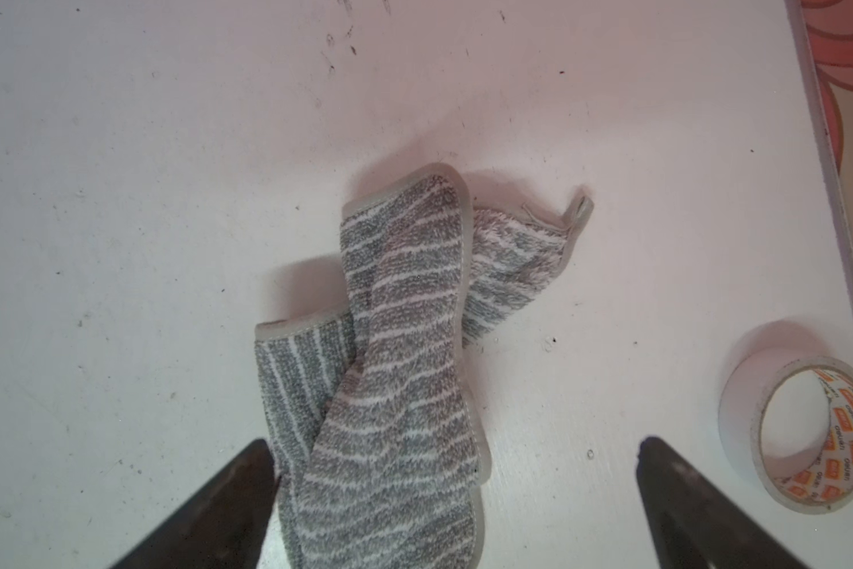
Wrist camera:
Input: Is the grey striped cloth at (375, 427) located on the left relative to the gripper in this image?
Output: Yes
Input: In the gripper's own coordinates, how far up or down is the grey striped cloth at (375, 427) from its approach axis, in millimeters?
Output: Down by 69 millimetres
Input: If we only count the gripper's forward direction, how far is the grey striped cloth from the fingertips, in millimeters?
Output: Approximately 66 millimetres
